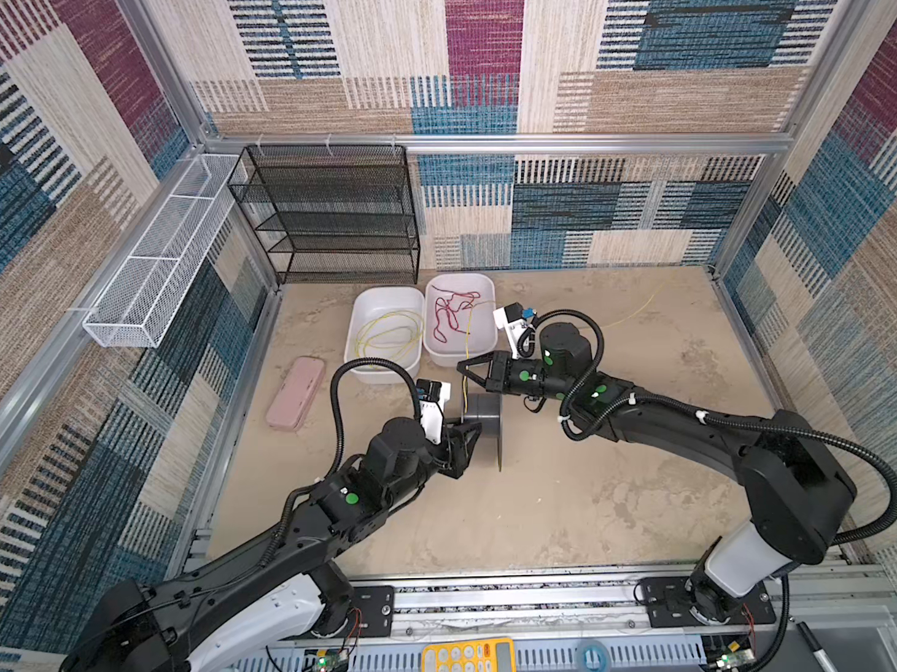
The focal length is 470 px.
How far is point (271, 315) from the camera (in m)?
1.18
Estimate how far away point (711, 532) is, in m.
0.82
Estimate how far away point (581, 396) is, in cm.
65.2
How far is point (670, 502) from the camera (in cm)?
85.7
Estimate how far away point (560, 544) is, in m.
0.81
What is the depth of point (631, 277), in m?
1.24
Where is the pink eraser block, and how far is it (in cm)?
(290, 408), 95.4 cm
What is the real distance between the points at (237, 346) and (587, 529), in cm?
86.0
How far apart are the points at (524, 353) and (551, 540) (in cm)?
34.7
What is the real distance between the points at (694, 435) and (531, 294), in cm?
71.0
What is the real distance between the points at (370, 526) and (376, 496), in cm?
3.8
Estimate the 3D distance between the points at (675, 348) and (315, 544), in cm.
87.2
